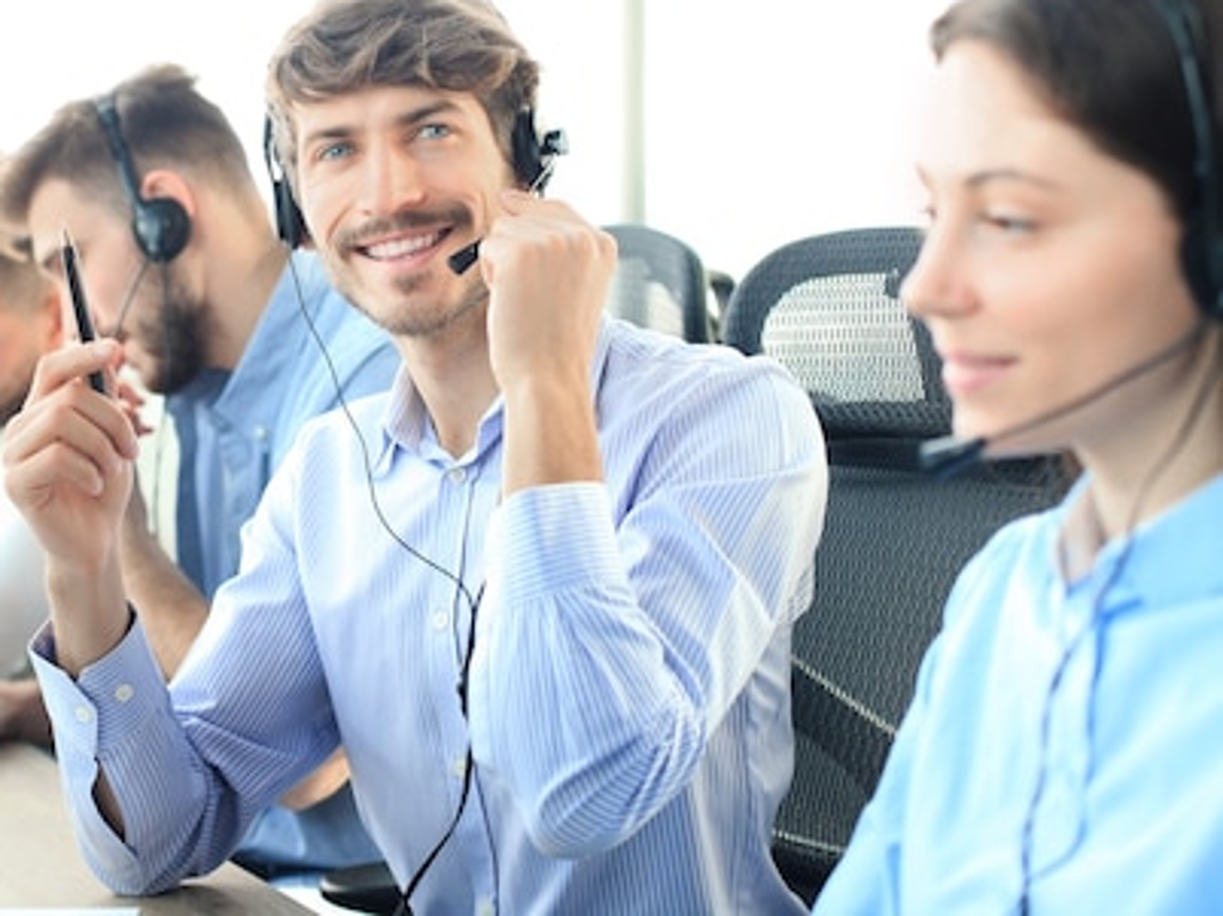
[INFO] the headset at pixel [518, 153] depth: 2.41 m
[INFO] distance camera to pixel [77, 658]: 2.28 m
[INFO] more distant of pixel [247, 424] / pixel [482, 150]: pixel [247, 424]
